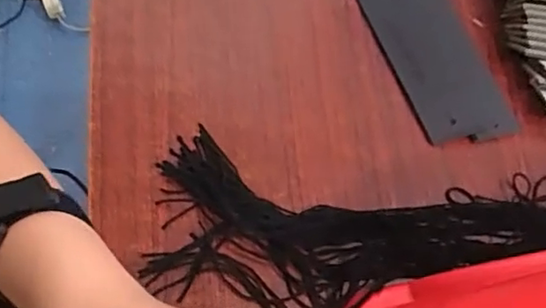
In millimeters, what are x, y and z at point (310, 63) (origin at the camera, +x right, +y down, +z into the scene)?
(23, -57, 397)

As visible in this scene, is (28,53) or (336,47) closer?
(336,47)

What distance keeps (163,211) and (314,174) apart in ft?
0.302

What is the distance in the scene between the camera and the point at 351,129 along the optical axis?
381 mm

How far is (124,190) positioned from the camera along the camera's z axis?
1.101ft

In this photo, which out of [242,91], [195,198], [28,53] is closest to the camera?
[195,198]

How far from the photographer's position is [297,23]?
1.339 feet

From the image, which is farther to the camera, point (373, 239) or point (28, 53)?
point (28, 53)

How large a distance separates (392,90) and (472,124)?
0.171 ft

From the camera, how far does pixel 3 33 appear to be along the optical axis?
1.252m

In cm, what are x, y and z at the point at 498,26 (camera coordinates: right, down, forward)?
(15.4, -8.7, 44.7)

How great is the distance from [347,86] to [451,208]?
0.321ft

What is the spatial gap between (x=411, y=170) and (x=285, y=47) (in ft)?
0.366

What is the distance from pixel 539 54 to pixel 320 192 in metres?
0.172

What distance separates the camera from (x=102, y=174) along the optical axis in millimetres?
339

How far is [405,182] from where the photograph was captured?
1.231 feet

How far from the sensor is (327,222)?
34.0 cm

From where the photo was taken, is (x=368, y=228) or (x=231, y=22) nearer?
(x=368, y=228)

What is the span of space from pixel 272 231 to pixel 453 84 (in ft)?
0.531

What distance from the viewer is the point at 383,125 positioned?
38.9 centimetres

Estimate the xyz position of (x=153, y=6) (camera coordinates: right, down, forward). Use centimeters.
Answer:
(-7.8, -9.6, 39.6)

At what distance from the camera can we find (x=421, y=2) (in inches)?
17.08

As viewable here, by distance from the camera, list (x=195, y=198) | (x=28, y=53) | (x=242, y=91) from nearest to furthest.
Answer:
(x=195, y=198) → (x=242, y=91) → (x=28, y=53)
